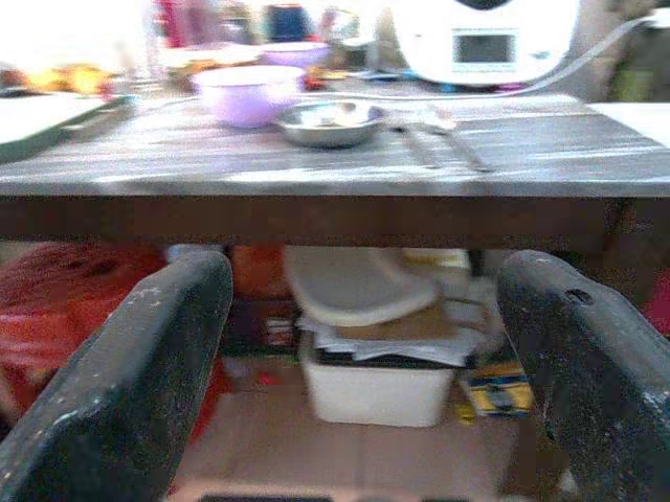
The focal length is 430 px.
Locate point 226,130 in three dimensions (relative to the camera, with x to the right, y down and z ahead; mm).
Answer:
(-145, -154, 558)

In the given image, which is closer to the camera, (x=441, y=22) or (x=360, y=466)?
(x=441, y=22)

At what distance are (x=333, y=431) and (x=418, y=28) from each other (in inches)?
33.05

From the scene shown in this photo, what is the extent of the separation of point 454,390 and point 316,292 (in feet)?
1.325

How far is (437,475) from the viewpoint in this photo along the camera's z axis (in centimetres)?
87.4

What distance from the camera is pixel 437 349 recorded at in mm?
840

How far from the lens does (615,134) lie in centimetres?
51.2

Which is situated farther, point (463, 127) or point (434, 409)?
point (434, 409)

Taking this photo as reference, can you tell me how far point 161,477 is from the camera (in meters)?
0.068

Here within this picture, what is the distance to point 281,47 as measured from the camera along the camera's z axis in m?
0.890

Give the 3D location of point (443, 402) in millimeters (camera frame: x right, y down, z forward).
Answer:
(228, 334, 922)

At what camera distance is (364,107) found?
1.774 feet

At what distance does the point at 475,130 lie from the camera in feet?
1.742

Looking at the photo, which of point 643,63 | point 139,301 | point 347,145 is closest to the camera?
point 139,301

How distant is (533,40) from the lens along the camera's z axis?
0.709 m

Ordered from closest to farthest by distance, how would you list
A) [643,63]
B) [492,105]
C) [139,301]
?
[139,301], [492,105], [643,63]

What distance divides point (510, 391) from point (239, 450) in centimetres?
59.0

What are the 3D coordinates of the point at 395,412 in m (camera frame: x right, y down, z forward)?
(0.126, 0.363, 0.937)

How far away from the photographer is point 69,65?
0.734 meters

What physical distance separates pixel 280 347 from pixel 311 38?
751mm

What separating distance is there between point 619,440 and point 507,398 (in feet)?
3.040

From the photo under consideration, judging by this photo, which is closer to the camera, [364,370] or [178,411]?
[178,411]

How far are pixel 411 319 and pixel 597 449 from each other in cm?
84.5
